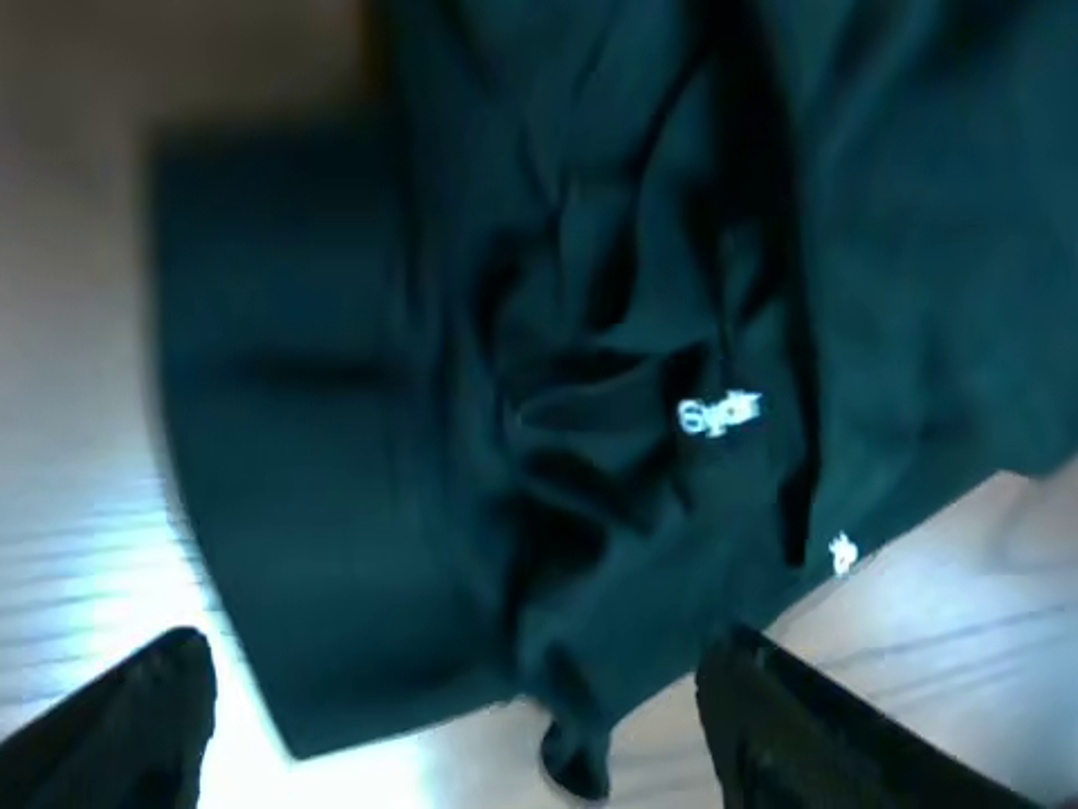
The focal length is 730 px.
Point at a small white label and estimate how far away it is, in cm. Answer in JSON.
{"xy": [719, 416], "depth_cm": 21.1}
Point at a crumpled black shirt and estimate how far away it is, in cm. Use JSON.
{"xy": [636, 338], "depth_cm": 20.1}
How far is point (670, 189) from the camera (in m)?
0.212
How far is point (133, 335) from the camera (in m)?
0.185
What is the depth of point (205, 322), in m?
0.187
